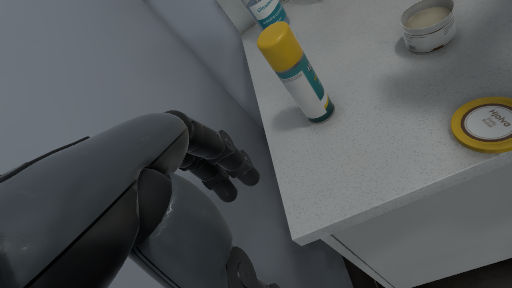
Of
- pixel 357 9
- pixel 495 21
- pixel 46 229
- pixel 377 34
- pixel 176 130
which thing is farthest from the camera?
pixel 357 9

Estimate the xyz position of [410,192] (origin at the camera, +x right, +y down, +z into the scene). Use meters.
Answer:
(0.176, 0.055, 0.306)

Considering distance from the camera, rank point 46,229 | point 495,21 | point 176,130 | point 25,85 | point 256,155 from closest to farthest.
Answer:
1. point 46,229
2. point 176,130
3. point 25,85
4. point 495,21
5. point 256,155

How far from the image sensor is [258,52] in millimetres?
661

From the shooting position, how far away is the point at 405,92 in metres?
0.376

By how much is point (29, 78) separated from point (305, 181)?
0.367 metres

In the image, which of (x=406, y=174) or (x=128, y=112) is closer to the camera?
(x=406, y=174)

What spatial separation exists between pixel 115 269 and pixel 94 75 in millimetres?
419

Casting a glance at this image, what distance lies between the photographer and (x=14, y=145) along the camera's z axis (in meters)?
0.263

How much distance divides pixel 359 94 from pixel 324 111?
2.49 inches

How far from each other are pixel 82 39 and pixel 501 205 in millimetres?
762

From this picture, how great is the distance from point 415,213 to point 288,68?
32.6cm

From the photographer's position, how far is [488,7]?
376mm

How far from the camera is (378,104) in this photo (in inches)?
15.37

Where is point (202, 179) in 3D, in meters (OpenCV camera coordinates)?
(-0.040, 0.026, 0.199)

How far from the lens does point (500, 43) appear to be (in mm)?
339

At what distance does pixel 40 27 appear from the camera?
14.16 inches

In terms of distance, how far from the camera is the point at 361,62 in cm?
45.3

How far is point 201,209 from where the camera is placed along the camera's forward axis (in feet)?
0.290

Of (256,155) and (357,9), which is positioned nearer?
(357,9)

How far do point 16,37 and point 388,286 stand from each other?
100.3 centimetres

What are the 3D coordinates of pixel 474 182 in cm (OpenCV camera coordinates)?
(32.5, 5.7, 39.9)

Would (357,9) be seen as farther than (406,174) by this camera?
Yes
